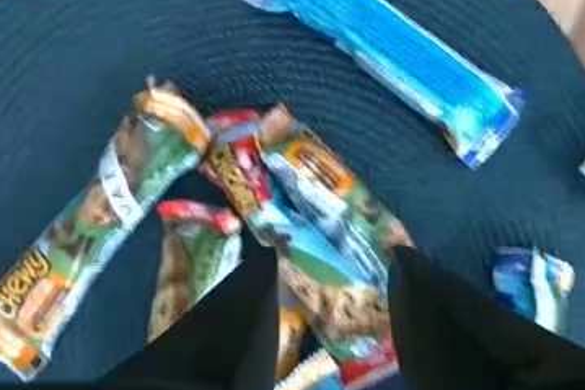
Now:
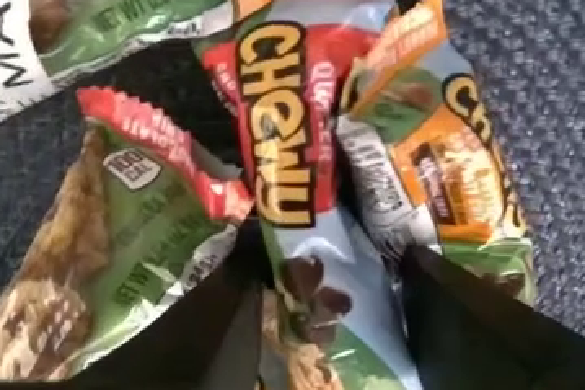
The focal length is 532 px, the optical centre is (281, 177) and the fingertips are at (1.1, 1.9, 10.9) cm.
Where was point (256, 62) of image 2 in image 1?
[217, 160]
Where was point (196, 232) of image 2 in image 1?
[221, 240]
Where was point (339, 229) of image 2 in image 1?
[274, 208]
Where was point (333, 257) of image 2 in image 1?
[276, 220]
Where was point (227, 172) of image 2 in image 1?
[224, 211]
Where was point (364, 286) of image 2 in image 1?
[297, 226]
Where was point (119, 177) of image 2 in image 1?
[184, 234]
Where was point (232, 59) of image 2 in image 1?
[209, 164]
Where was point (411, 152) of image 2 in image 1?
[295, 155]
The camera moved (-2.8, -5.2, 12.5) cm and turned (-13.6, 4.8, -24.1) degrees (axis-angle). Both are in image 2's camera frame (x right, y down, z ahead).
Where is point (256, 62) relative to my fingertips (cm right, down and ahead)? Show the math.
Match in image 1: (217, 160)
Lens distortion: small
Corrected for the turn = (217, 160) rotated by (13.6, -4.8, 24.1) degrees = (209, -3)
Shift in y = -3 - 62 = -65 px
Pixels from centre = -3 - 177 = -180 px
Depth = (focal length · move down - pixels from centre · move ahead) / shift = (532 · (-5.2) - (-180) · 12.5) / (-65) = (-2766.4 - (-2250)) / (-65) = -516.4 / (-65) = 7.9 cm
Right of the camera = (x - centre x) · depth / focal length = (256 - 281) · 7.9 / 532 = -0.4 cm
Down from the camera = (y - centre y) · depth / focal length = (62 - 177) · 7.9 / 532 = -1.7 cm
Offset = (right, down, depth) - fingertips = (-0.4, -1.7, 7.9) - (1.1, 1.9, 10.9) = (-1.5, -3.6, -3.0) cm
Between the fingers? no
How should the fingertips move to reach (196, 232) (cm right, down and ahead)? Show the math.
Match in image 1: (221, 240)
Lens distortion: small
Corrected for the turn = (221, 240) rotated by (13.6, -4.8, 24.1) degrees = (182, 77)
Shift in y = 77 - 232 = -155 px
Pixels from centre = 77 - 177 = -100 px
Depth = (focal length · move down - pixels from centre · move ahead) / shift = (532 · (-5.2) - (-100) · 12.5) / (-155) = (-2766.4 - (-1250)) / (-155) = -1516.4 / (-155) = 9.8 cm
Right of the camera = (x - centre x) · depth / focal length = (196 - 281) · 9.8 / 532 = -1.6 cm
Down from the camera = (y - centre y) · depth / focal length = (232 - 177) · 9.8 / 532 = 1.0 cm
Offset = (right, down, depth) - fingertips = (-1.6, 1.0, 9.8) - (1.1, 1.9, 10.9) = (-2.7, -0.9, -1.1) cm
Between the fingers? maybe
